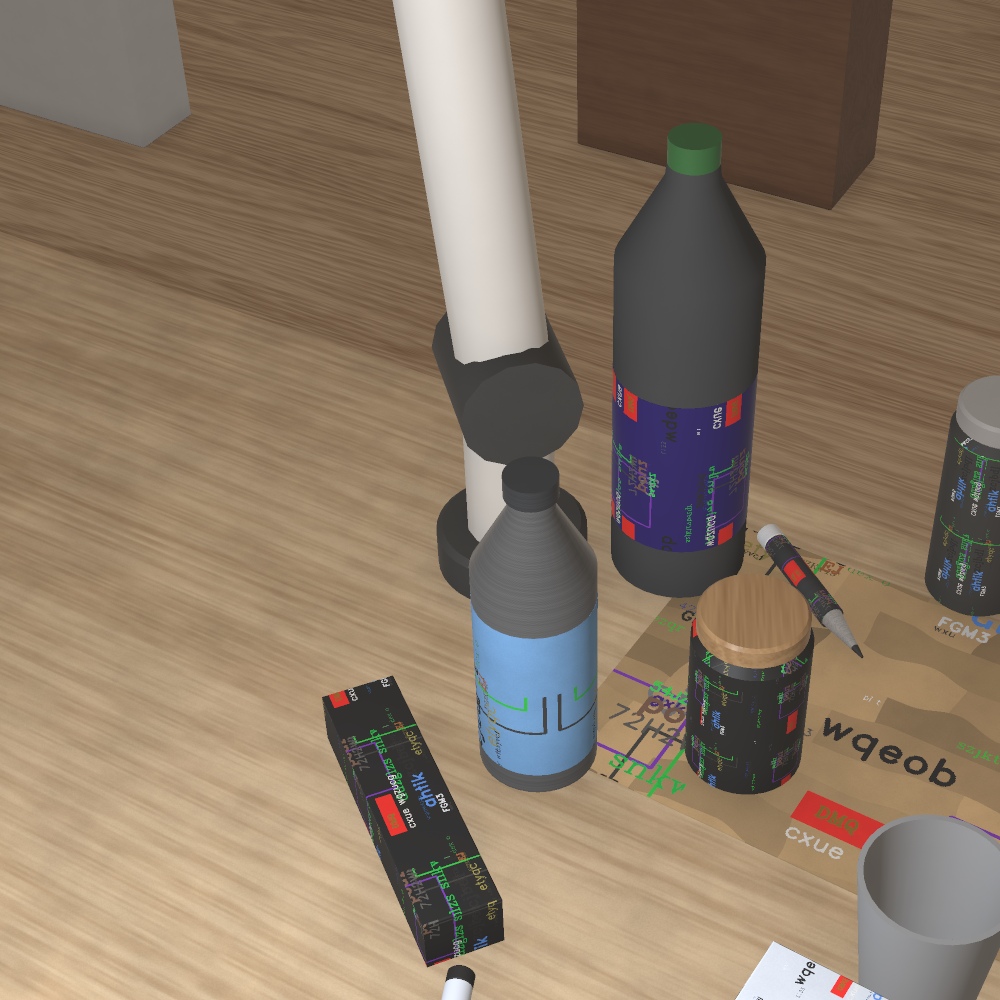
### Tell me the distance between the jar located at column 748, row 683 and the marker located at column 806, row 584.
About 19.2 cm

### Which lies at a shorter distance from the camera: the bottle located at column 535, row 636 or the marker located at column 806, row 584?
The bottle

### Depth estimate for the jar located at column 748, row 683, please.
About 97.2 cm

### At what distance from the camera does the surface at column 814, row 626 appear?
About 114.1 cm

### does the surface at column 559, row 446 sit closer to the lens than the surface at column 230, row 283 does
True or false?
True

### What's the depth to the surface at column 562, row 224?
About 318.0 cm

